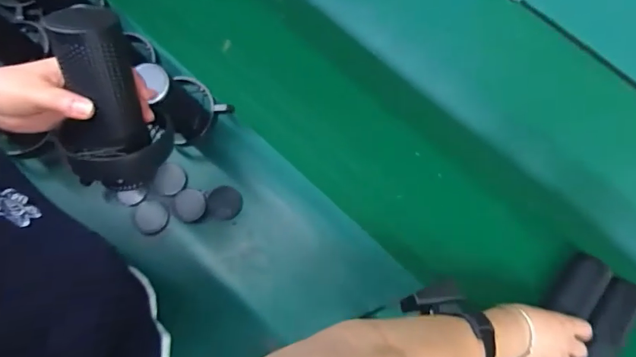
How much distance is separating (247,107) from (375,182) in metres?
0.248

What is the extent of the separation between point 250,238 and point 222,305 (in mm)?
103

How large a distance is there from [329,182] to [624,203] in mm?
609

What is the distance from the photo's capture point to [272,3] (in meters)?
0.726

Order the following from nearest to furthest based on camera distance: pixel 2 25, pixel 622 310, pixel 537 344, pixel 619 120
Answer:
pixel 537 344, pixel 622 310, pixel 2 25, pixel 619 120

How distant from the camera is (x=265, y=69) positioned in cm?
71.2

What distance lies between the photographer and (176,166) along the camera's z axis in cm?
64.5

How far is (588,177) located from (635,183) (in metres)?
0.078

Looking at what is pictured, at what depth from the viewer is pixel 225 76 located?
712 millimetres

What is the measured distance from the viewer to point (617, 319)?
0.550 m

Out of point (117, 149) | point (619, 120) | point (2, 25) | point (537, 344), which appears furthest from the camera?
point (619, 120)

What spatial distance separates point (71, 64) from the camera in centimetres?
33.5

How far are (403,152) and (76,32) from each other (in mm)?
482

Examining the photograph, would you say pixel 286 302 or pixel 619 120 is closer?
pixel 286 302

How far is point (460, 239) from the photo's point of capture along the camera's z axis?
0.620 meters

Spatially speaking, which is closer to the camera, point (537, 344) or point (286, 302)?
point (537, 344)

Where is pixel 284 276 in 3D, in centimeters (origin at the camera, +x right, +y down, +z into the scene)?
(-4.9, 14.3, 60.6)

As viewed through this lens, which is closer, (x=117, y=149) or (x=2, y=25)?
(x=117, y=149)

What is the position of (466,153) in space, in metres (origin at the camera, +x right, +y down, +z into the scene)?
(0.234, -0.040, 0.655)

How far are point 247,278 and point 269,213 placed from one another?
0.102m

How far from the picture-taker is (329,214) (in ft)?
2.110

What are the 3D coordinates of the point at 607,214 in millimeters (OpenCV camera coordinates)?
(579, 72, 828)

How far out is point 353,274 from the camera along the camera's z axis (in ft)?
1.988
